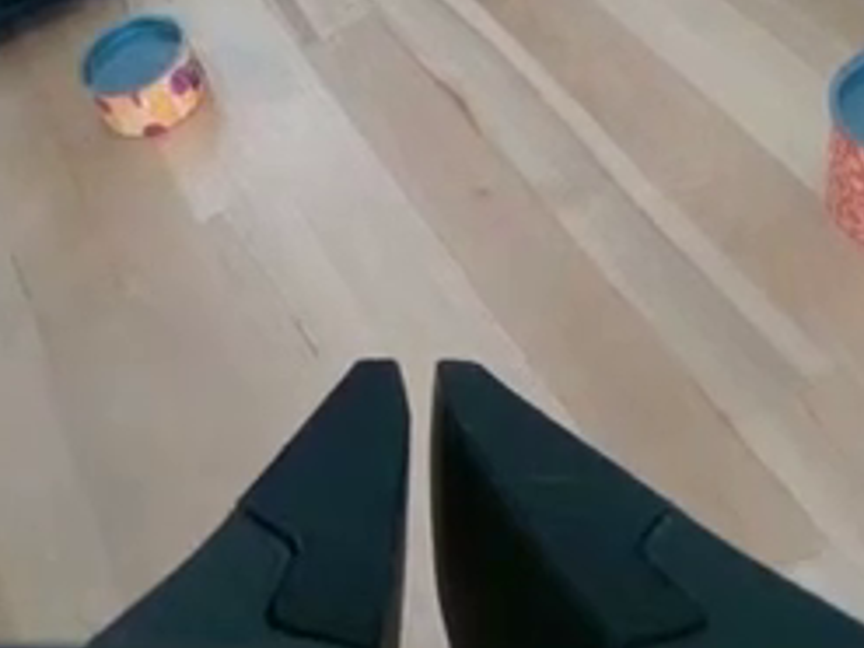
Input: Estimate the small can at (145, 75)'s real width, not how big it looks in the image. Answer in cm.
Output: 5.7 cm
